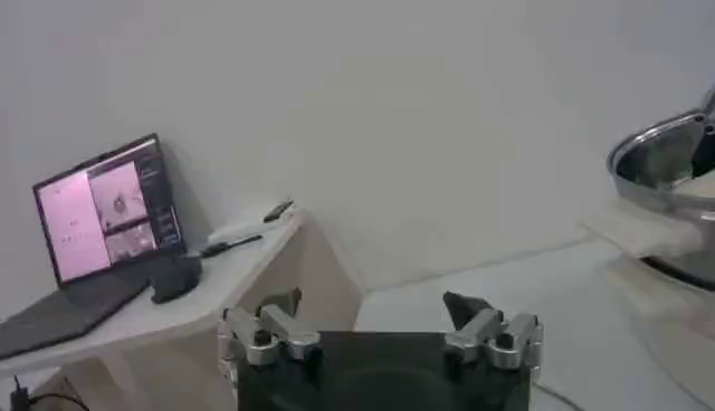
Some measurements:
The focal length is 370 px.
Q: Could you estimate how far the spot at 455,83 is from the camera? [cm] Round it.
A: Maybe 61 centimeters.
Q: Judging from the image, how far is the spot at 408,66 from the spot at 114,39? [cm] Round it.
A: 56 centimeters
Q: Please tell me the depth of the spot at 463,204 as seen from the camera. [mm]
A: Its depth is about 669 millimeters.
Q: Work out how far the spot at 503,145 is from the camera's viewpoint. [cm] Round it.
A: The depth is 63 centimeters.
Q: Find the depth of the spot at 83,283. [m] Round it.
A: Depth: 0.77 meters.
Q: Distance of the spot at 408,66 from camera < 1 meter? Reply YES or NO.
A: YES.
